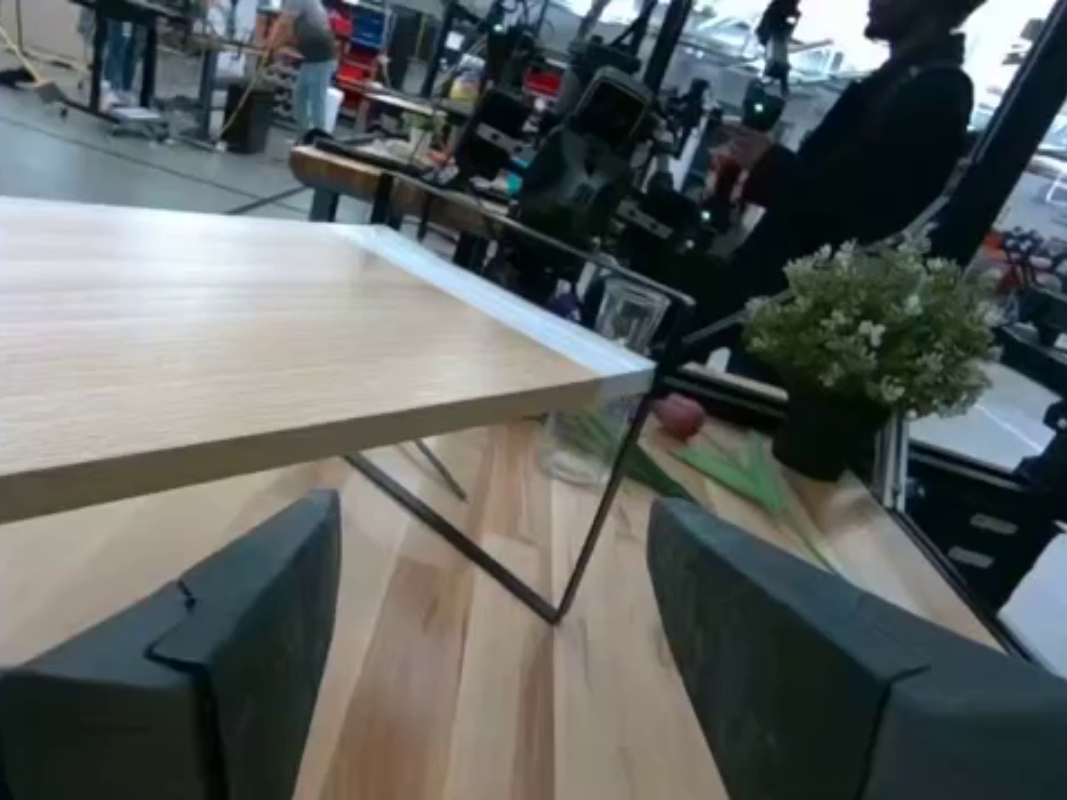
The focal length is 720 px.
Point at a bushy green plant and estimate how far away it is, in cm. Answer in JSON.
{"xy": [874, 334], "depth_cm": 57.1}
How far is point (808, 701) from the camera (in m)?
0.07
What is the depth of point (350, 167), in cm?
174.2
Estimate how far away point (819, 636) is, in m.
0.07
